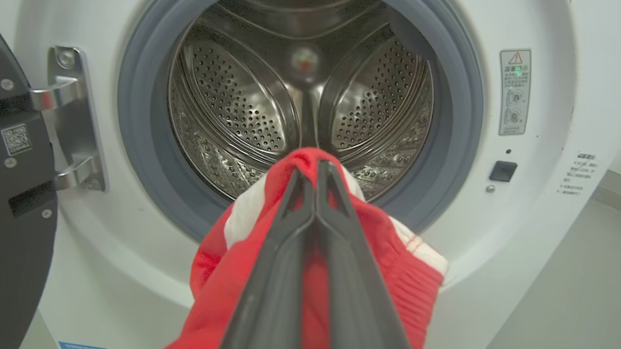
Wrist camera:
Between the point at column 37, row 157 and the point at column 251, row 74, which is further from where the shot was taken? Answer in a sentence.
Comparing the point at column 37, row 157 and the point at column 251, row 74, the more distant object is the point at column 251, row 74.
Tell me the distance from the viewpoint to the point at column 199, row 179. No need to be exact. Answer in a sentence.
The camera sees the point at column 199, row 179 at a depth of 408 mm.
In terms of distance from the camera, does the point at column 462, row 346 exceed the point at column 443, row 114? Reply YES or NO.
YES
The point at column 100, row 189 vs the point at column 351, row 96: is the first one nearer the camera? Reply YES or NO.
YES
